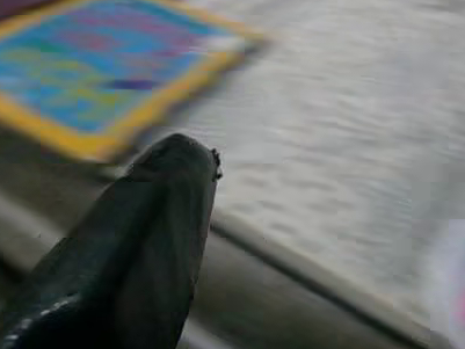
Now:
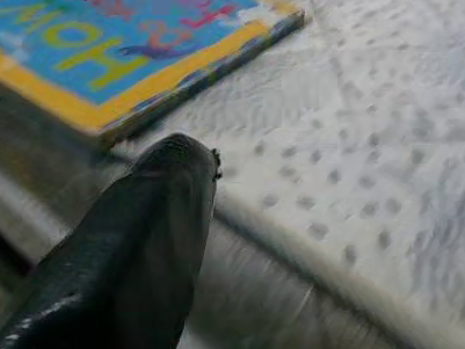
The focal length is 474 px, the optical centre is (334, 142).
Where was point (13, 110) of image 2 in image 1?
[13, 143]
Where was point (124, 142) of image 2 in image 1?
[113, 165]
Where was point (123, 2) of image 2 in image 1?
[101, 38]
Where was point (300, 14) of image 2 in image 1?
[260, 38]
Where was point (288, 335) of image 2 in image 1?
[261, 313]
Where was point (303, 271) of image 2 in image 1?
[270, 263]
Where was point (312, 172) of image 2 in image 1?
[275, 181]
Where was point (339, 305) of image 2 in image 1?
[299, 287]
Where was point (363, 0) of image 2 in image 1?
[316, 20]
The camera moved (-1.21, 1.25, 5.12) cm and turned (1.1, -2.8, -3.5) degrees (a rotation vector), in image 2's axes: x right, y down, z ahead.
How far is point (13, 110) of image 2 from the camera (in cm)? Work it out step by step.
In image 1: (13, 143)
Lens distortion: small
Corrected for the turn = (13, 143) rotated by (-1.1, 2.8, 3.5) degrees = (46, 134)
Parallax in x = 46 − 13 = 33 px
Pixels from centre = 46 − 334 = -288 px
Depth = (focal length × move right − pixels from centre × move ahead) / parallax = (474 × (-1.21) − (-288) × 5.12) / 33 = (-573.54 − (-1474.56)) / 33 = 901.02 / 33 = 27.3 cm
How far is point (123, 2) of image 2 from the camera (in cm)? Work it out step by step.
In image 1: (101, 38)
Lens distortion: small
Corrected for the turn = (101, 38) rotated by (-1.1, 2.8, 3.5) degrees = (136, 37)
Parallax in y = 37 − 2 = 35 px
Pixels from centre = 37 − 142 = -105 px
Depth = (focal length × move down − pixels from centre × move ahead) / parallax = (474 × 1.25 − (-105) × 5.12) / 35 = (592.5 − (-537.6)) / 35 = 1130.1 / 35 = 32.3 cm
